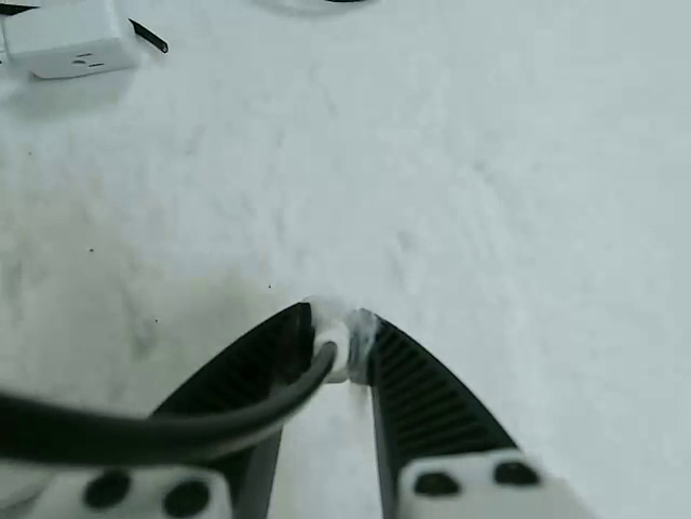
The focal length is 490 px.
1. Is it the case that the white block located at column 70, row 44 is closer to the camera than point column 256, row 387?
no
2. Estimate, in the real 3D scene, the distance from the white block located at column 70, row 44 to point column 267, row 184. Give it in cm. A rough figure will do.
around 10 cm
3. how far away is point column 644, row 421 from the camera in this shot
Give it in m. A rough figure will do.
around 0.19 m
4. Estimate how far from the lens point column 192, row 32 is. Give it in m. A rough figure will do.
around 0.24 m
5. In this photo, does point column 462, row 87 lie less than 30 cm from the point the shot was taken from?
yes
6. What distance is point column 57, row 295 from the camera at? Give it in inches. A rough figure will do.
around 9 in
